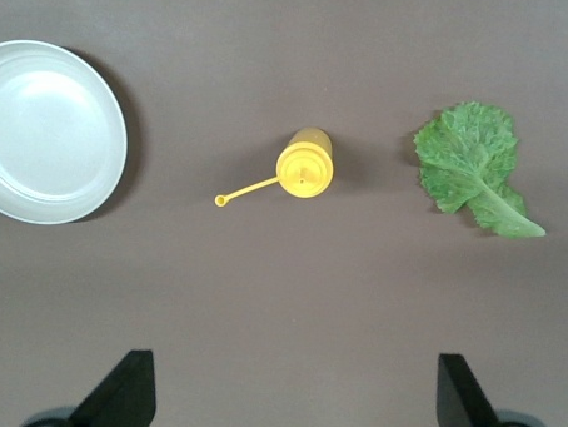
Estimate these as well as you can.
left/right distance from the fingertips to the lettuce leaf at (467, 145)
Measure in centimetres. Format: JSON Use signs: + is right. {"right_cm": 16.1}
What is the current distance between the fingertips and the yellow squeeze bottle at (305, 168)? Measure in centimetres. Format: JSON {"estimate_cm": 24.4}
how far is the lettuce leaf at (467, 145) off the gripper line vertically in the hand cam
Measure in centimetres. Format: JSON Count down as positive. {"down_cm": -6.4}
